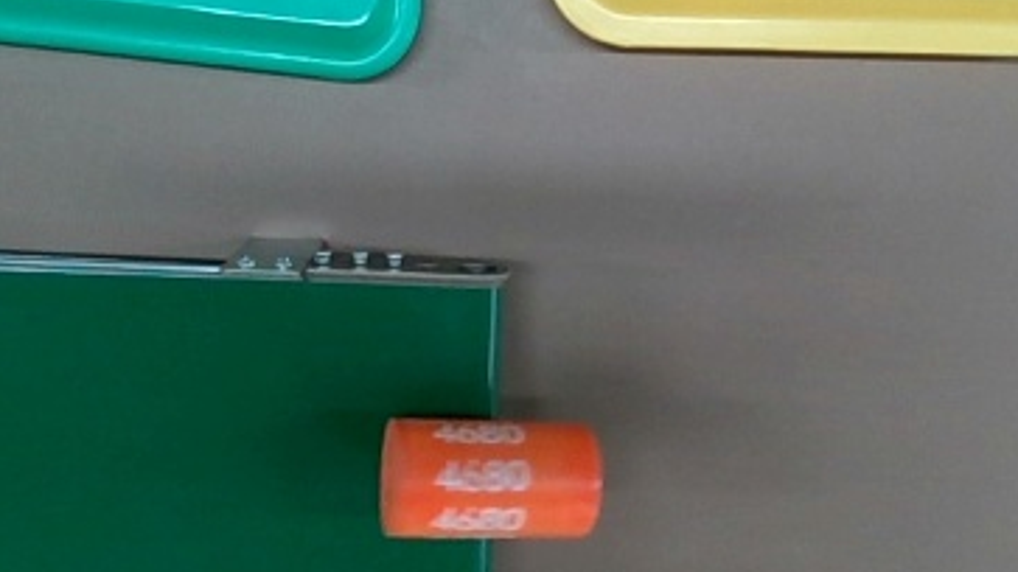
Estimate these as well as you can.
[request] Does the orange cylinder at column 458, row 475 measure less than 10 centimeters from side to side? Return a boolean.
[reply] True
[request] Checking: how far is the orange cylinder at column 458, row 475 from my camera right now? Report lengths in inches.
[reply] Looks like 16.7 inches.
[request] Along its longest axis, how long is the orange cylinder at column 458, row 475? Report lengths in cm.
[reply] I make the orange cylinder at column 458, row 475 about 8.8 centimeters.
